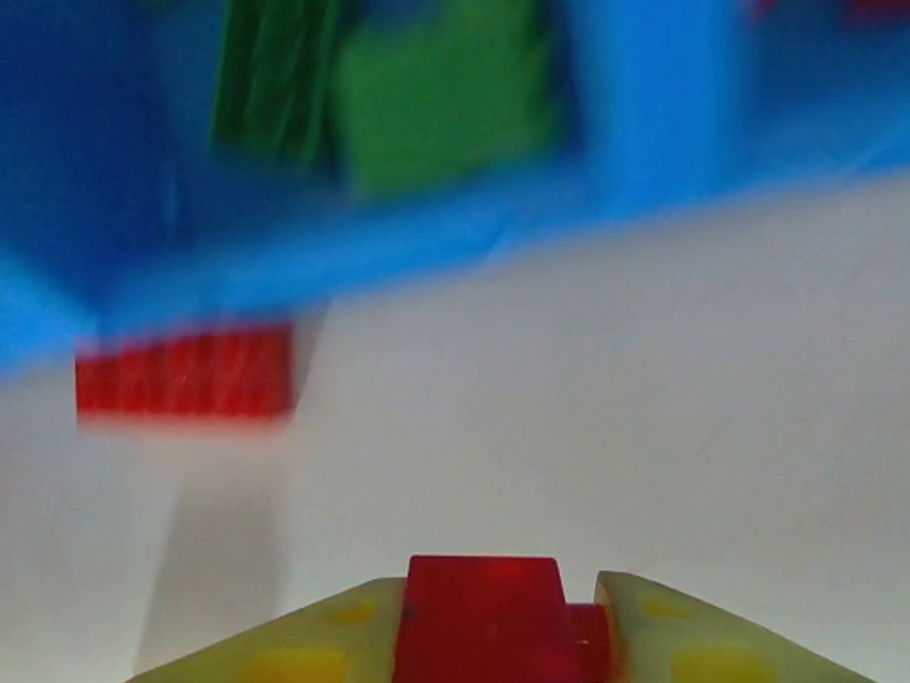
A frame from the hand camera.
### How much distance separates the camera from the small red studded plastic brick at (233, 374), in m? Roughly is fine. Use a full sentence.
From the lens, the small red studded plastic brick at (233, 374) is about 0.21 metres away.

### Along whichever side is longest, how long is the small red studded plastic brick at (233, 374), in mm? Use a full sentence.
The true length of the small red studded plastic brick at (233, 374), not its pixel size, is 65 millimetres.

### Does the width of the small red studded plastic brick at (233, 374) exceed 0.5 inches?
Yes

